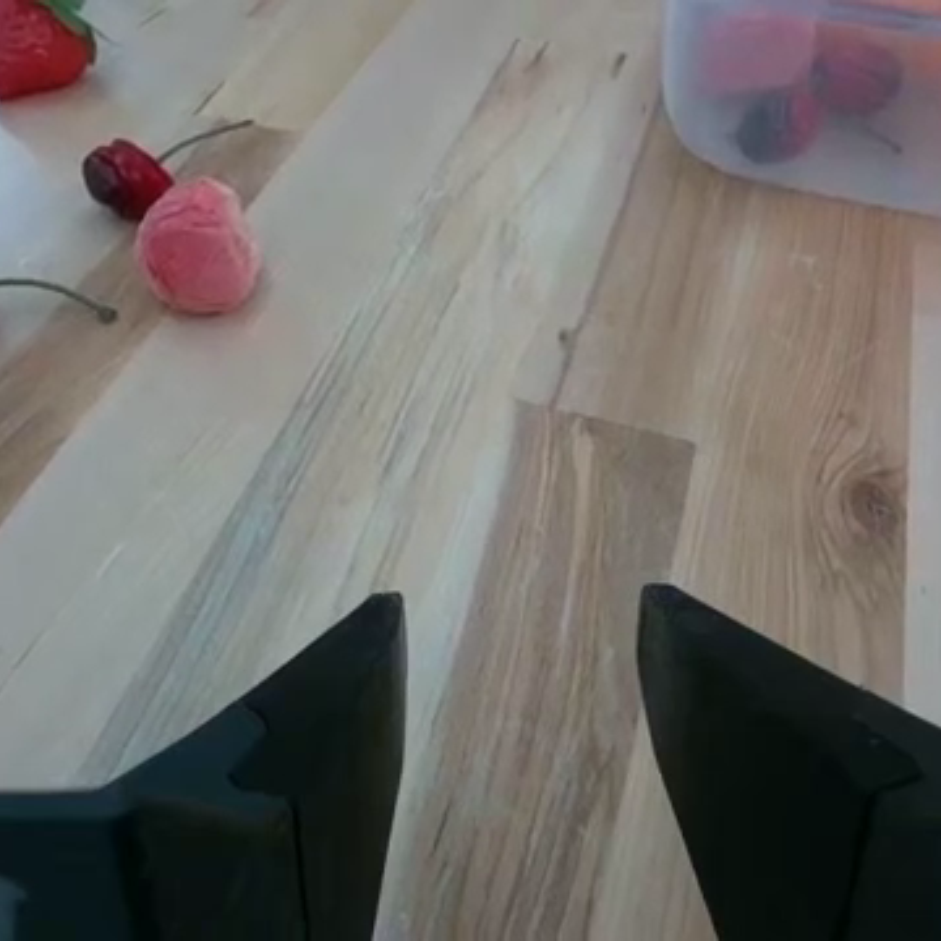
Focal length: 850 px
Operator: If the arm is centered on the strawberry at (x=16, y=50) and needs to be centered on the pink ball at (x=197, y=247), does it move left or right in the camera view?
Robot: right
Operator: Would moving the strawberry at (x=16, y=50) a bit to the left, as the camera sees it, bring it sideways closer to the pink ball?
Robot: no
